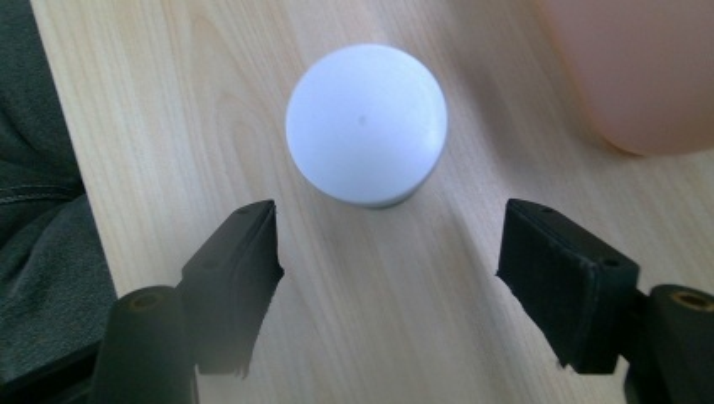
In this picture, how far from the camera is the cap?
8.9 cm
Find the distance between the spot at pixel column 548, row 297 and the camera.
8.0 cm
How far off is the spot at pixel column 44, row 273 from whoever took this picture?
22.2 cm
